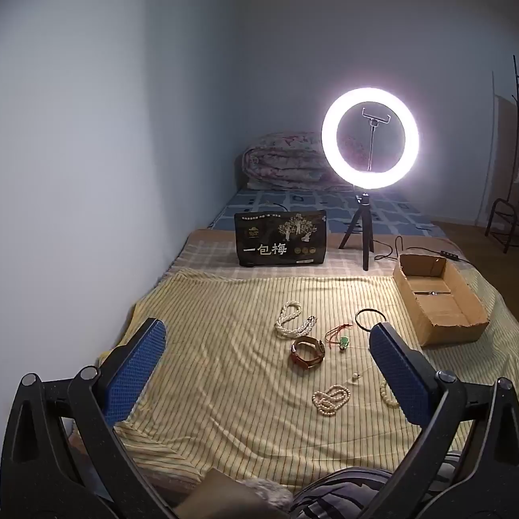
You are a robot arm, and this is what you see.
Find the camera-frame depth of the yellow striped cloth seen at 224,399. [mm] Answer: 330
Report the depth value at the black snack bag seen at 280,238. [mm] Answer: 635
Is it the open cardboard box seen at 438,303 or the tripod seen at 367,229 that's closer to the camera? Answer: open cardboard box
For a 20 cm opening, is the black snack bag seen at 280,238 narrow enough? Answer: yes
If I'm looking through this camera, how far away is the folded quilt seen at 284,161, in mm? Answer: 1301
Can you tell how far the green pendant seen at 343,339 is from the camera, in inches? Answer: 16.6
